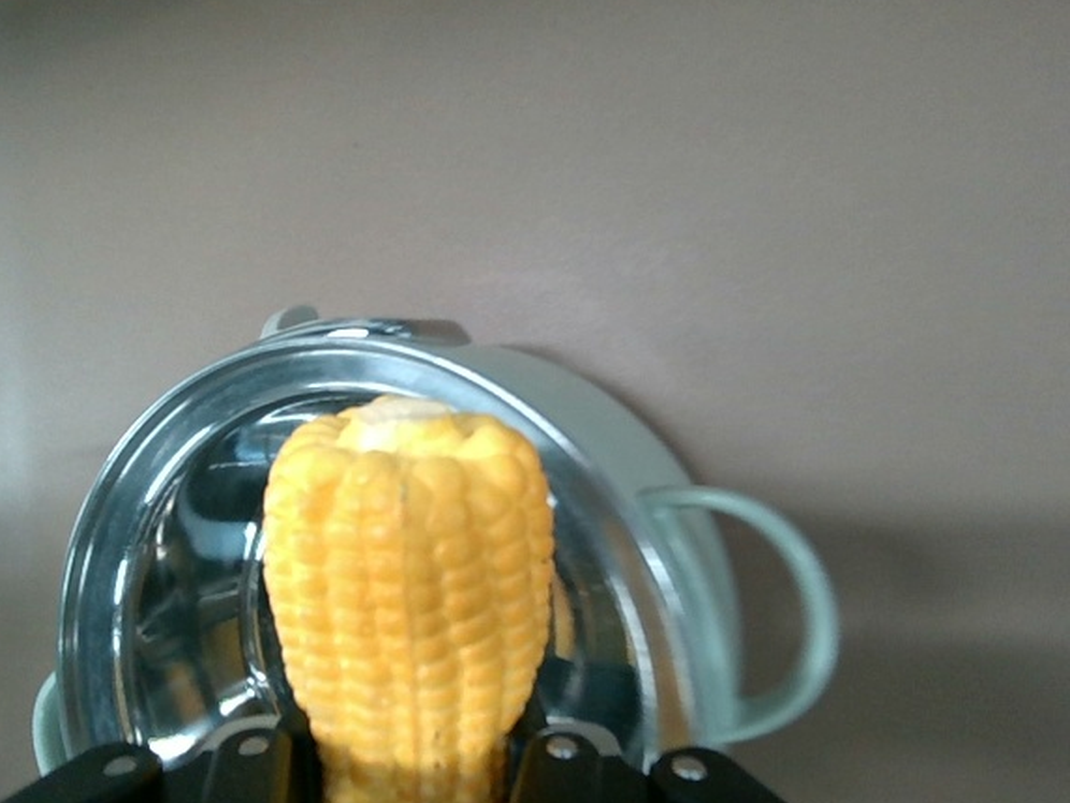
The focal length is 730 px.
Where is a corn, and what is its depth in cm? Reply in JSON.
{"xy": [410, 596], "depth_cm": 10.8}
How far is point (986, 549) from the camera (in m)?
0.28
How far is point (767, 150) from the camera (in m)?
0.30
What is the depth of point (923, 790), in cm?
28.6
